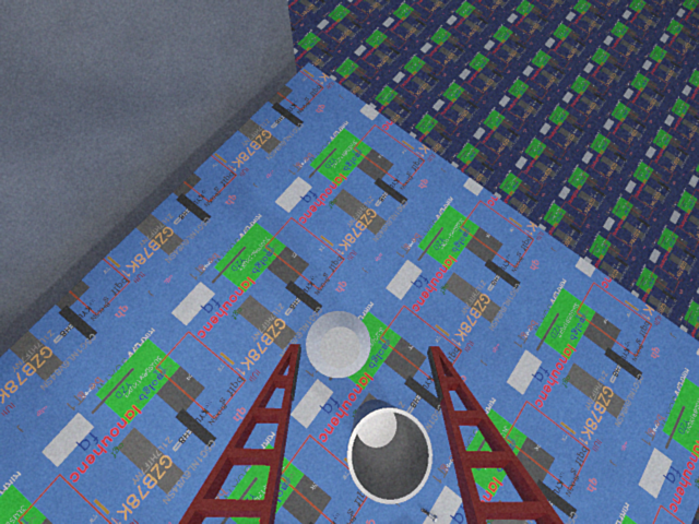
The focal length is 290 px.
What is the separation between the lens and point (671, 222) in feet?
4.369

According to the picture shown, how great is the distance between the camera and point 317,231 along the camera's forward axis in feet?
1.292

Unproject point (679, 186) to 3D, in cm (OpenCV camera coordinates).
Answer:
(156.6, -36.0, 137.7)

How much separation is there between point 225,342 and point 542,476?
413 mm

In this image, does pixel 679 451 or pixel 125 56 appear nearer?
pixel 125 56

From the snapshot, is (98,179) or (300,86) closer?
(98,179)

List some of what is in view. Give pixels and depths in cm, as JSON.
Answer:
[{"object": "bolt", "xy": [429, 514], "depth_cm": 32.5}, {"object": "bottle", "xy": [338, 344], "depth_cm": 21.8}, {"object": "cup", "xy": [388, 452], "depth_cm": 32.3}]

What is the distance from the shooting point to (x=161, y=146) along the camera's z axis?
1.256 ft

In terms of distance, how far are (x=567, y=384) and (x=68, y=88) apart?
2.065 feet

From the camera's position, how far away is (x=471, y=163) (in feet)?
4.367

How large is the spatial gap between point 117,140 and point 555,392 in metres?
0.608

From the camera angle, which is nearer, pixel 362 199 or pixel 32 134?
pixel 32 134

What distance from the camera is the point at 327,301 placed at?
1.228ft

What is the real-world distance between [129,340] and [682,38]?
275.1cm

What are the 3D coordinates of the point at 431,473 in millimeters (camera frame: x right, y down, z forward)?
(96, 247, 339)

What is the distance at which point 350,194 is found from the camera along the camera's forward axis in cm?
40.9

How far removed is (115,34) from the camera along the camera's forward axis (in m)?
0.267

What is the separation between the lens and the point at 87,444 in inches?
12.72
